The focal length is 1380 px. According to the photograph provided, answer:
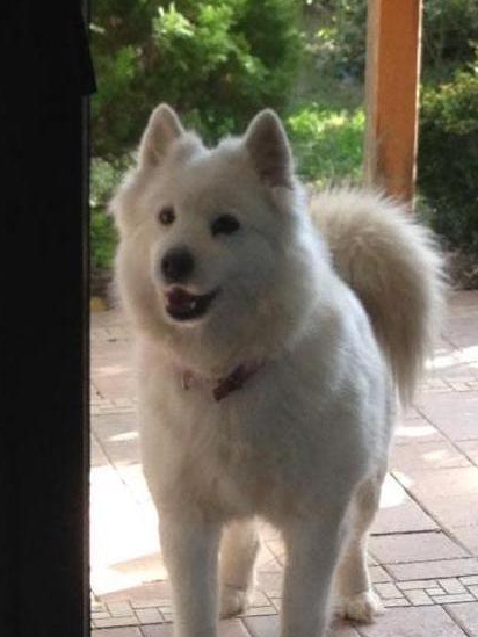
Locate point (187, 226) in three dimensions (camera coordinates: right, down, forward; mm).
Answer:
(-73, -130, 1950)

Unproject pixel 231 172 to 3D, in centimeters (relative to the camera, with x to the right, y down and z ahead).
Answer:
(-1, -21, 199)

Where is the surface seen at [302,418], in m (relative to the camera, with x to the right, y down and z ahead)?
(0.09, 0.15, 2.04)

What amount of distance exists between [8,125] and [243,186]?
0.41 meters

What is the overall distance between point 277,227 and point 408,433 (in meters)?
1.44

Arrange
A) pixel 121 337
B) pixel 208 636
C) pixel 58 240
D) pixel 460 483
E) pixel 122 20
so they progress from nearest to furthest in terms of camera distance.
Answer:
1. pixel 58 240
2. pixel 208 636
3. pixel 121 337
4. pixel 460 483
5. pixel 122 20

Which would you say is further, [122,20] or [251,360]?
[122,20]

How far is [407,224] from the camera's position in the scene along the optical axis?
248 cm

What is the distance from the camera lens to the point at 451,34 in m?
3.91

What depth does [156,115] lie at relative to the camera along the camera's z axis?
2053 millimetres

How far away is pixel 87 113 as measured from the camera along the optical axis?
5.77 ft

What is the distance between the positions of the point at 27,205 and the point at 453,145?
2.66 meters

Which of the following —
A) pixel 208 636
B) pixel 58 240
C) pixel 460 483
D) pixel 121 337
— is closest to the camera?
pixel 58 240

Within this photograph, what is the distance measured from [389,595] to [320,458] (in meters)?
0.61

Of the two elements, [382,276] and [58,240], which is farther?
[382,276]

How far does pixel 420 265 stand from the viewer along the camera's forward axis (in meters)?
2.42

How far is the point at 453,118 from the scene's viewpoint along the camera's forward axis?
4211 mm

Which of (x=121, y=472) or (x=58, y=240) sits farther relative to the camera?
(x=121, y=472)

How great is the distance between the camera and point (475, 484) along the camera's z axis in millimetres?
3038

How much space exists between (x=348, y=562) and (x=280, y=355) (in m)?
0.61

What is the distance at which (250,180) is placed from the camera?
78.5 inches

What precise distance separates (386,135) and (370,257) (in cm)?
121

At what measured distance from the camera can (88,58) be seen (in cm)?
169
